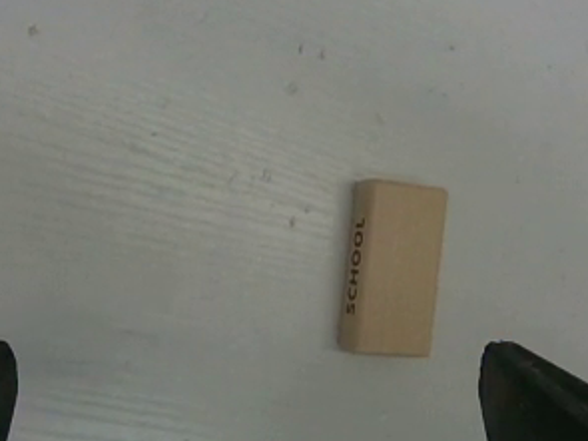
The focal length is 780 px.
Estimate how far from the lens the spot at (34,78) is. Answer: ~235 millimetres.
The spot at (146,40) is how far from the camera? Answer: ~248 millimetres.
How far from the spot at (146,40) is the spot at (455,418)? Answer: ~174 millimetres.
How far away from the viewer does the spot at (268,46) sit? Answer: ~264 millimetres.
What is the distance between the camera and the spot at (268,56)? Answer: ~264 millimetres.
